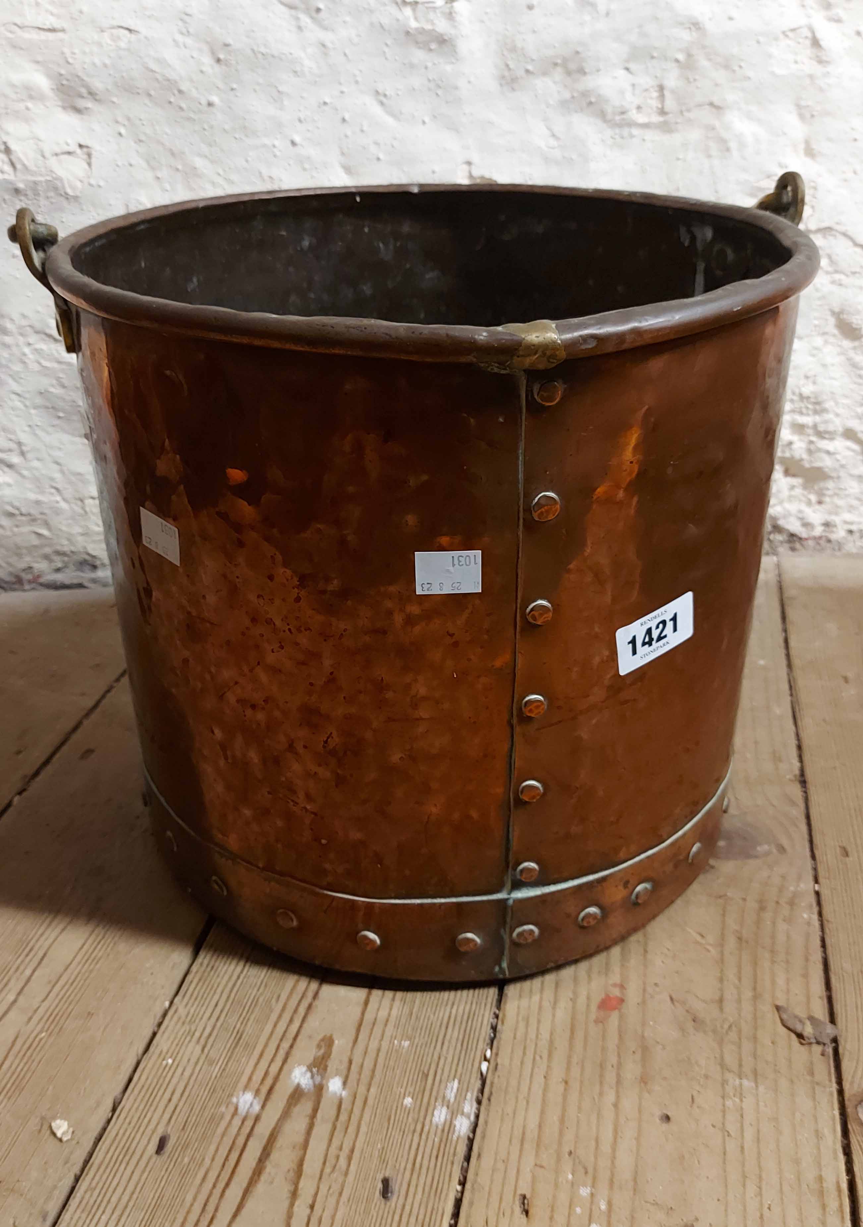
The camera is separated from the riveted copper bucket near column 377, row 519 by 62.1 centimetres.
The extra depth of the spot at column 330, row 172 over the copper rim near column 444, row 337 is 42.3 centimetres.
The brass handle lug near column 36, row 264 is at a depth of 72.0 centimetres.
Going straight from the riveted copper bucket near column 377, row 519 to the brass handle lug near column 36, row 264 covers 23.6 centimetres.
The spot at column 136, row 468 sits 67.2 centimetres from the camera.
